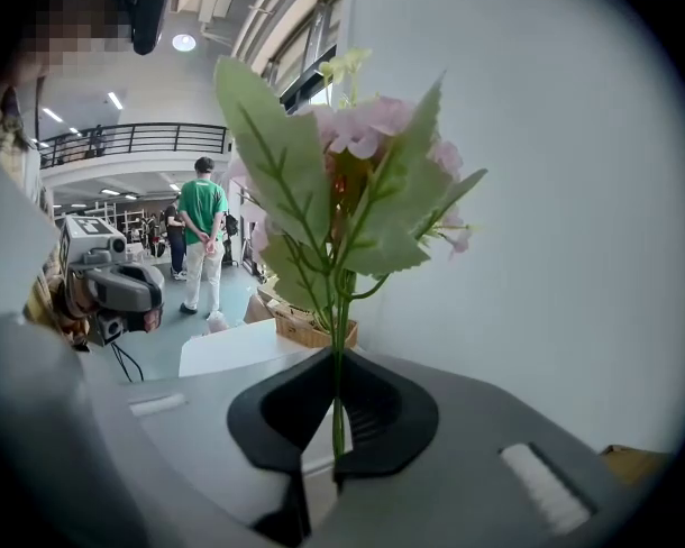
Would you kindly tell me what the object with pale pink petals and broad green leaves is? It is a bunch of flowers, possibly artificial.
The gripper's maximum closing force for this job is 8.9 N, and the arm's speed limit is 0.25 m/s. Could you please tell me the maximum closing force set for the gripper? The maximum closing force is 8.9 N.
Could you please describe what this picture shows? A gripper with black jaws holds a bunch of flowers by the stems beside a pale wall, while people stand in a large indoor space in the background.
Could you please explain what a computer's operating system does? An operating system manages a computer's hardware and lets other programs run on it.
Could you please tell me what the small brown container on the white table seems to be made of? Woven wicker
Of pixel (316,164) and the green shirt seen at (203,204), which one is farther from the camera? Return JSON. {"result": "green shirt seen at (203,204)"}
